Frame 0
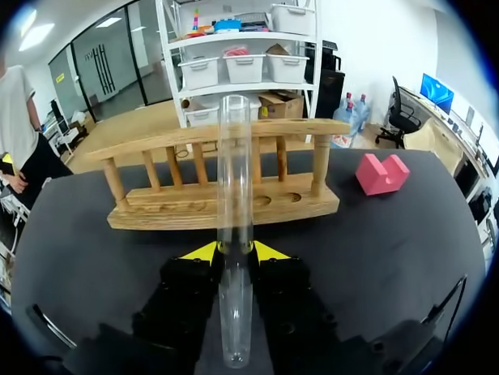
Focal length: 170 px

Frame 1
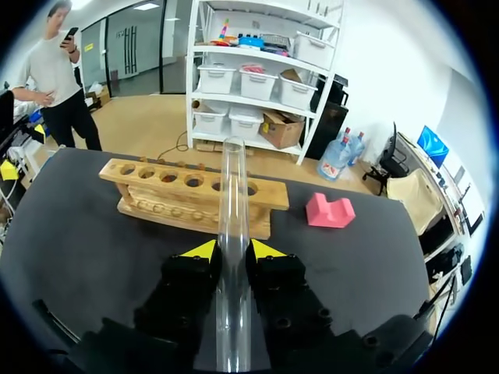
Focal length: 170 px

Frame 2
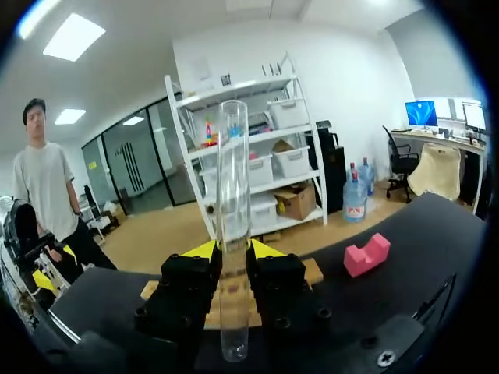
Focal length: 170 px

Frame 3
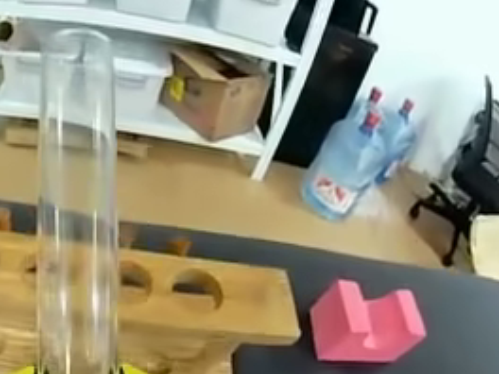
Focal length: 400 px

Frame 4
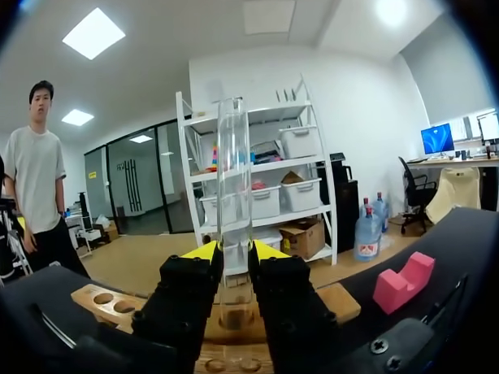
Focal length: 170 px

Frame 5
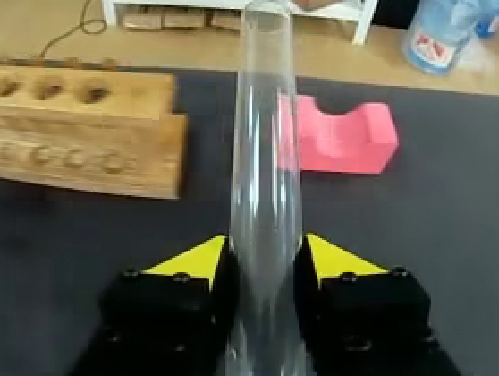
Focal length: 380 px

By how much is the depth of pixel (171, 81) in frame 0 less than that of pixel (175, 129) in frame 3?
48.9 cm
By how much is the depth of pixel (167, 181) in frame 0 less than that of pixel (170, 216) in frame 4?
299.0 cm
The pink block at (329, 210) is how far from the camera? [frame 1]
25.4 cm
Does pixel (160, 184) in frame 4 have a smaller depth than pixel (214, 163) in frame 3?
no
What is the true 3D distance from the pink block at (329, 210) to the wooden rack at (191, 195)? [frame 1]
22.7 cm
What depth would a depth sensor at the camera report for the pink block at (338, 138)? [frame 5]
27.6 cm
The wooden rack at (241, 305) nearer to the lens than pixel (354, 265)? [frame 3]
yes
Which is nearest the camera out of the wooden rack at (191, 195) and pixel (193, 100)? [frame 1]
the wooden rack at (191, 195)
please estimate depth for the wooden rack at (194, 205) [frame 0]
15.3 cm
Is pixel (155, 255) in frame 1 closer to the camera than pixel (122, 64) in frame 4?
yes
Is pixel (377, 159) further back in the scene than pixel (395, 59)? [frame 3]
no
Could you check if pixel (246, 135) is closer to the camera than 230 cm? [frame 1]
yes
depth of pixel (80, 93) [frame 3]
9.9 cm
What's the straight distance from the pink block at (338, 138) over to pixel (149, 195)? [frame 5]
14.4 cm
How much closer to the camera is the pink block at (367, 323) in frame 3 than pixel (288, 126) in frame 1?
108.4 cm
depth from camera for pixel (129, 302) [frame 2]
22.0 cm
